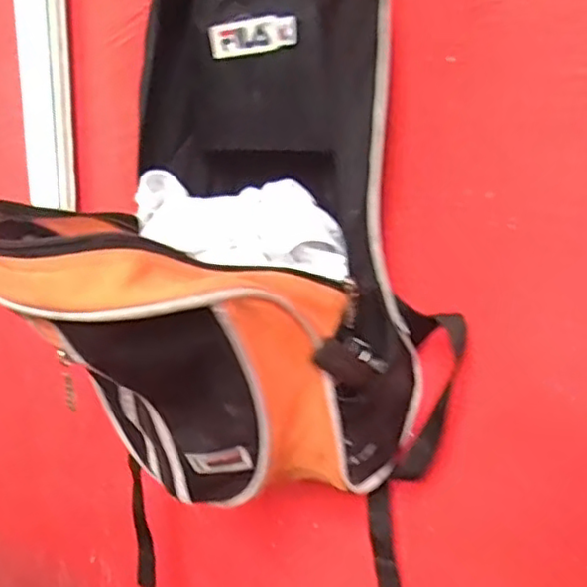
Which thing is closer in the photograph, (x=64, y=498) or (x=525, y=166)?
(x=525, y=166)

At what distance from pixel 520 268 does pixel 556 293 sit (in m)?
0.033

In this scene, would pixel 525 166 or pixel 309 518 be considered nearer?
pixel 525 166

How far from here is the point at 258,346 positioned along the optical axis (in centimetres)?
36.4

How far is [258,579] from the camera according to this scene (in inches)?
32.05

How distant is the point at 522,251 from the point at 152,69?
32.6 centimetres

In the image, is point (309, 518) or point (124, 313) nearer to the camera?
point (124, 313)

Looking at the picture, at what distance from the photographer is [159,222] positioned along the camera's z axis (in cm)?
55.1

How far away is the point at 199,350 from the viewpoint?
1.148 feet

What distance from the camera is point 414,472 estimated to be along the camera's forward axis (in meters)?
0.562

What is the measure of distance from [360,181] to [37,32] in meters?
0.406

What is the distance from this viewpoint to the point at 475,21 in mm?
497

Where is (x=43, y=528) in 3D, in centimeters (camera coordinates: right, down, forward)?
(-42.5, 39.9, 105.5)

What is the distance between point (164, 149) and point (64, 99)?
21.2 cm

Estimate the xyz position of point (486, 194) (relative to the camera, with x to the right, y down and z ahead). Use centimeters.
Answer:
(14.8, -7.5, 52.9)

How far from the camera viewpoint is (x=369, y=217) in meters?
0.493

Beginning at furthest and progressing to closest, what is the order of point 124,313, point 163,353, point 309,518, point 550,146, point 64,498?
point 64,498 > point 309,518 > point 550,146 > point 163,353 > point 124,313

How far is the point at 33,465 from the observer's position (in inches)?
39.77

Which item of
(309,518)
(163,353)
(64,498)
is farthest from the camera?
(64,498)

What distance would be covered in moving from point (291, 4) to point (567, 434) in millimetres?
400

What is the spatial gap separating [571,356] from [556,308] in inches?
1.58

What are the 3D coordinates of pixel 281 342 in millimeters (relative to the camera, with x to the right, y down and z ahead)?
(-8, 30, 385)

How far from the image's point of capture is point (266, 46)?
483 millimetres
